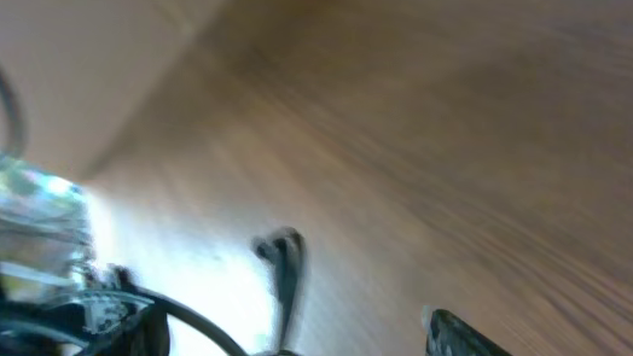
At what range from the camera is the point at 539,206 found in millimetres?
281

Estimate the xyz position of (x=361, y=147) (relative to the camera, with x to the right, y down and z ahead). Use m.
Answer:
(0.045, -0.030, 0.401)

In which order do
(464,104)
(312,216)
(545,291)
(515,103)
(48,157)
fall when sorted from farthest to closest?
(48,157)
(312,216)
(464,104)
(515,103)
(545,291)

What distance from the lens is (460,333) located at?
3.10 inches

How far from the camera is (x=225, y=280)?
42.5cm

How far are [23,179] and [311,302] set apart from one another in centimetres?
245.7

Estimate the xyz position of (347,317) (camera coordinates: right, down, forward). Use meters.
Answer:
(0.025, 0.116, 0.324)

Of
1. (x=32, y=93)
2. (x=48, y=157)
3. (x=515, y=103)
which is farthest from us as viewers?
(x=48, y=157)

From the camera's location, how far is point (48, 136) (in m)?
0.728

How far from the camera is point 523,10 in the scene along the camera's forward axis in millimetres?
366

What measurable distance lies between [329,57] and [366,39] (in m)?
0.053

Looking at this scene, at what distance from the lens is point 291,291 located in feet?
1.204

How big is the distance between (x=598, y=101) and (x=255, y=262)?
0.329 meters

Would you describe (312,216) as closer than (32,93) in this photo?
Yes

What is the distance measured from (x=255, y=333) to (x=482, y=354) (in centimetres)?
33.4

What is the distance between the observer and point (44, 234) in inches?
82.31

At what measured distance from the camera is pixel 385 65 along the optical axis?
0.437 meters

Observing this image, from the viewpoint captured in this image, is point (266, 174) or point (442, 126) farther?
point (266, 174)

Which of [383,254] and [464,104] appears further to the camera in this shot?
[464,104]

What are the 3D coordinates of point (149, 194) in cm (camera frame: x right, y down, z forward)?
(-26.5, 2.7, 60.8)

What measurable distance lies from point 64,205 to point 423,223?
99.40 inches

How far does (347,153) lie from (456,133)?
11.0 cm

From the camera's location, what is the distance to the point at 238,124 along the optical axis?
552 millimetres
